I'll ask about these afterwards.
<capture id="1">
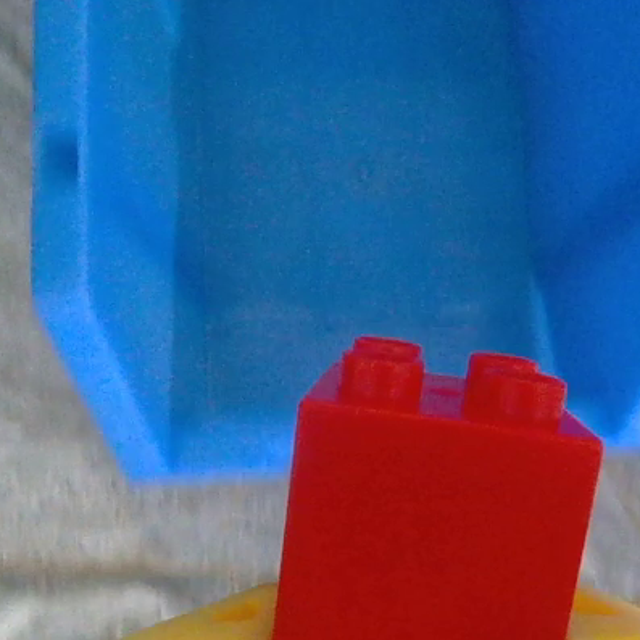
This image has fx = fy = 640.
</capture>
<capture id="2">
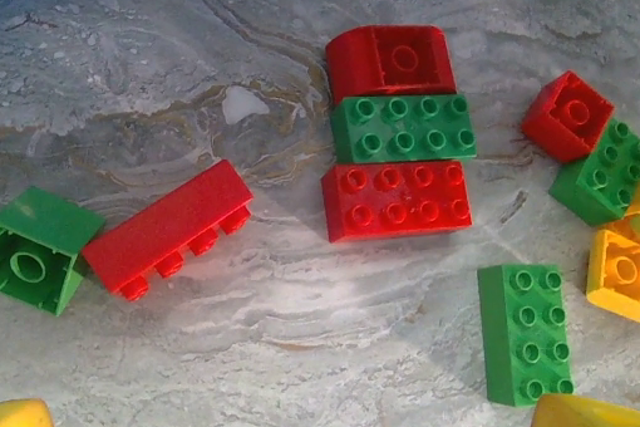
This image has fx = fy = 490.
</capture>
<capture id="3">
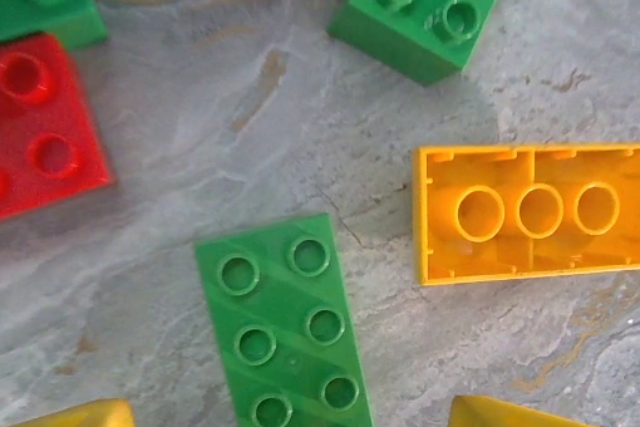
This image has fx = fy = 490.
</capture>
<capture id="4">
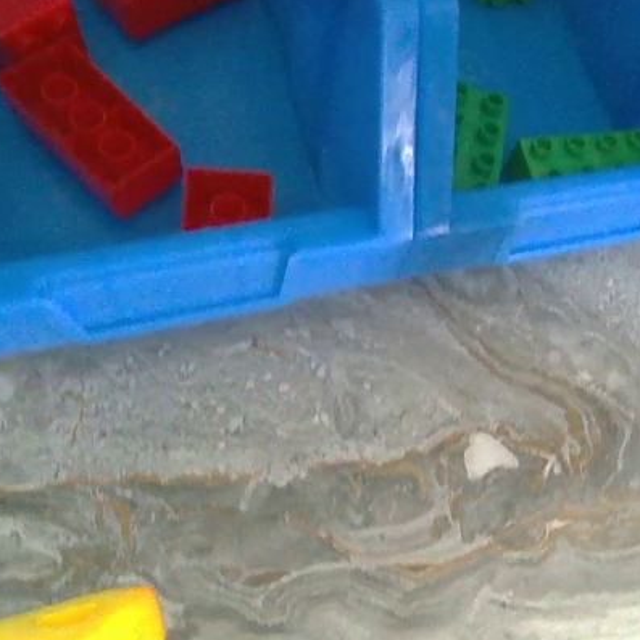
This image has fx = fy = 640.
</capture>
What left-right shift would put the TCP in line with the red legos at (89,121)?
118 millimetres to the left
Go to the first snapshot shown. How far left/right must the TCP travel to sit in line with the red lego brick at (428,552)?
2 millimetres to the right
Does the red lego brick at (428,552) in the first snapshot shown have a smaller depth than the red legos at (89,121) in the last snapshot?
Yes
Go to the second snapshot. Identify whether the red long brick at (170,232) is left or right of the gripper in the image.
Left
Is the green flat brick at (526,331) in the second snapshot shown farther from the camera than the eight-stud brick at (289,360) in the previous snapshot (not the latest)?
Yes
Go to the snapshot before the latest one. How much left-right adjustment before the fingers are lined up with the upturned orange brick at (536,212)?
62 millimetres to the right
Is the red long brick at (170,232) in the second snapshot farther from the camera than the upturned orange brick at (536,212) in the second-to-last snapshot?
Yes
